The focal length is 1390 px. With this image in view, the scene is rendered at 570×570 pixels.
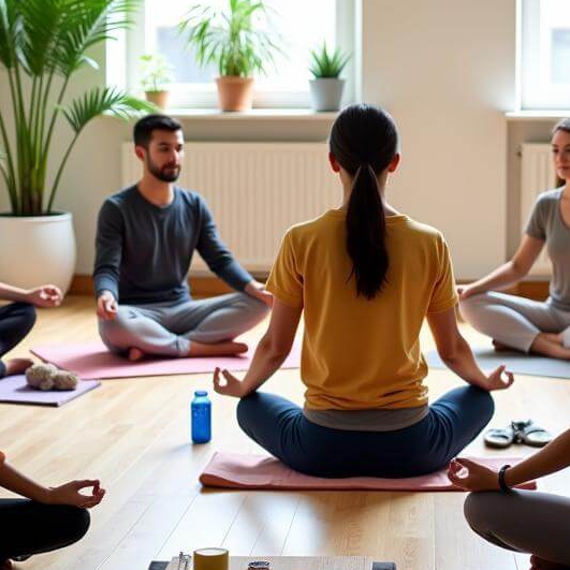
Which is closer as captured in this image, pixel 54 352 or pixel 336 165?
pixel 336 165

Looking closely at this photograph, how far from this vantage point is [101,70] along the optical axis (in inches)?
288

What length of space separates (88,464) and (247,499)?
62 centimetres

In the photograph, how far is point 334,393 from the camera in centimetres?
366

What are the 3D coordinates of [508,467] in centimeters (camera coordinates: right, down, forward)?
(45, 37, 281)

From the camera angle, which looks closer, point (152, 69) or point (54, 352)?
point (54, 352)

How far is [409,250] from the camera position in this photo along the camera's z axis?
360 cm

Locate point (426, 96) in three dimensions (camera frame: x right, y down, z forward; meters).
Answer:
(0.73, -0.97, 7.11)

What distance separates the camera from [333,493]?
3.64m

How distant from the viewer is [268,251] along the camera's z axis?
290 inches

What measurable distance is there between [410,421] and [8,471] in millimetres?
1249

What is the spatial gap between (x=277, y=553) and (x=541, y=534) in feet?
2.13

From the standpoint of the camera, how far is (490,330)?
18.6 feet

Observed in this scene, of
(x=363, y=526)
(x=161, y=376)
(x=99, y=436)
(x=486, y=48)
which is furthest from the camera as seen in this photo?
(x=486, y=48)

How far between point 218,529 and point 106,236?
2.37 m

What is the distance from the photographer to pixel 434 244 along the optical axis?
3.63 m

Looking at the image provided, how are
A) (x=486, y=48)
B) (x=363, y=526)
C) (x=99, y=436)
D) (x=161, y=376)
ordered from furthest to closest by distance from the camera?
(x=486, y=48)
(x=161, y=376)
(x=99, y=436)
(x=363, y=526)

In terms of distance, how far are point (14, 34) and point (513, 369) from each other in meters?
3.08

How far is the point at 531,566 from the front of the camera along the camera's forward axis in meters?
2.93

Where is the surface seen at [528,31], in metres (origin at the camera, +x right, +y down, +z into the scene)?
(1.31, -1.36, 7.38)

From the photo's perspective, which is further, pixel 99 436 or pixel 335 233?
pixel 99 436

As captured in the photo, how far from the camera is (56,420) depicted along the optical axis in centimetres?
454

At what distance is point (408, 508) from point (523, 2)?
4.48 m
